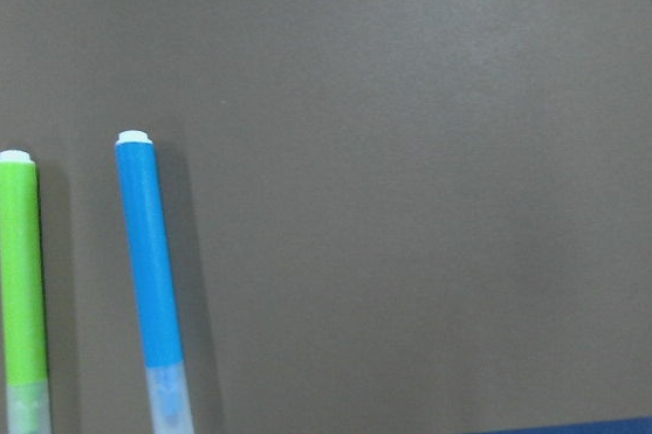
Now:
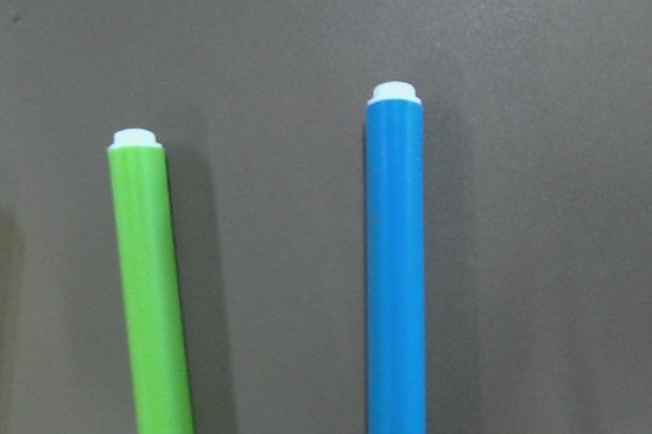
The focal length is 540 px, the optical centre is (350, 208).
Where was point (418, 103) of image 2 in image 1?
moved
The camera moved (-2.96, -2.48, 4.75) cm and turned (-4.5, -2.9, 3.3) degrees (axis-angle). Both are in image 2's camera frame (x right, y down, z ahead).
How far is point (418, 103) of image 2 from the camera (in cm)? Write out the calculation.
Same point in image 1: it moved, so can't triangulate
Depth by eye ≈ 13.9 cm
